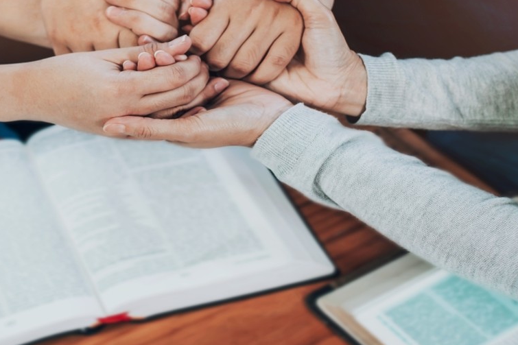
> is the book page at column 154, row 215 further away than 200 mm from cam
Yes
> Distance from the book page at column 154, row 215 to the open book lying flat at column 55, row 243? A rough figure will do.
65 mm
> how far the spot at column 451, row 197 from the spot at column 39, row 44
A rough figure will do.
260 mm
